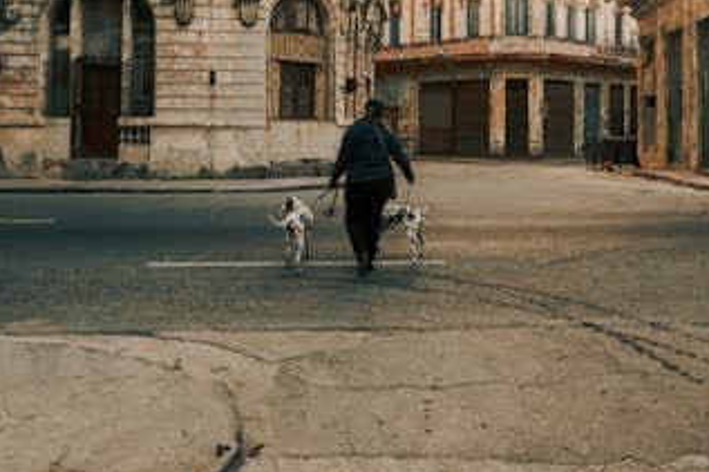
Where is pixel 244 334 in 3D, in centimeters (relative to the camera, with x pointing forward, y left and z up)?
(539, 69, -62)

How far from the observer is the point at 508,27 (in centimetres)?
3668

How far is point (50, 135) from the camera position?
65.2ft

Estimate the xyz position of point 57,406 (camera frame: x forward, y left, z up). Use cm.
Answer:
(416, 141, -79)

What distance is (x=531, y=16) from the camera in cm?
3668

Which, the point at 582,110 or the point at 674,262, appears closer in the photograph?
the point at 674,262

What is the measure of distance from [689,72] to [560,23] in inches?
661

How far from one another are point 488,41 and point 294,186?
870 inches

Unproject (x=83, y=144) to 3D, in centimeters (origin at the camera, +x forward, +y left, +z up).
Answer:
(1996, 653, 241)

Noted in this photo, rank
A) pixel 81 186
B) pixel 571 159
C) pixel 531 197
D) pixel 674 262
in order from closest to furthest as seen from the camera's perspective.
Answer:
pixel 674 262 < pixel 531 197 < pixel 81 186 < pixel 571 159

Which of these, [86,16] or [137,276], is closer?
[137,276]

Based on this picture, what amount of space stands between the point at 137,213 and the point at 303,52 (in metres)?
8.69

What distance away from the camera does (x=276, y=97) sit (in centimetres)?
1982

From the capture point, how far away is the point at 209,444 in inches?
144

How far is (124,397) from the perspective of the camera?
4246 mm

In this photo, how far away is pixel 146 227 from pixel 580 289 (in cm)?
655

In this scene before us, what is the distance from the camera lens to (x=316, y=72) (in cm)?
2043

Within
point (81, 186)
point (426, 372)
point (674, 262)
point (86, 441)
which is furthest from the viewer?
point (81, 186)

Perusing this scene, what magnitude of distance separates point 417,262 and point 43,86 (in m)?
14.9

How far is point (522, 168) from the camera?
90.3 feet

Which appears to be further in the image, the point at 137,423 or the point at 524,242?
the point at 524,242

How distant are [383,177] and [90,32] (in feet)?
48.7

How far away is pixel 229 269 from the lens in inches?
301
